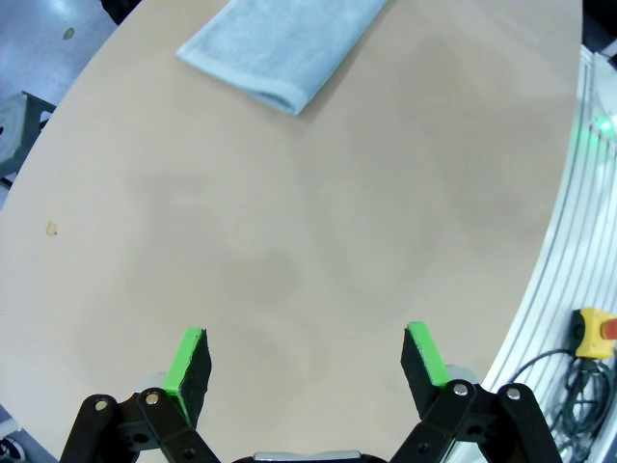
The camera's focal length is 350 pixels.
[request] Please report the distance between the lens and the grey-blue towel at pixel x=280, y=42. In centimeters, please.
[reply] 35.5 centimeters
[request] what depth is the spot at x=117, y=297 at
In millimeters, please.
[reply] 315 millimeters
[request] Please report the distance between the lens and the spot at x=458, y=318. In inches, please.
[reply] 12.8 inches
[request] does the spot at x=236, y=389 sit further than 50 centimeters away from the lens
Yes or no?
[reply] No
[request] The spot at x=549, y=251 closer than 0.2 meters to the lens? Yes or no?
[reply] No
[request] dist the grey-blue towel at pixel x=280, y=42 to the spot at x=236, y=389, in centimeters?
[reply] 36.9 centimeters
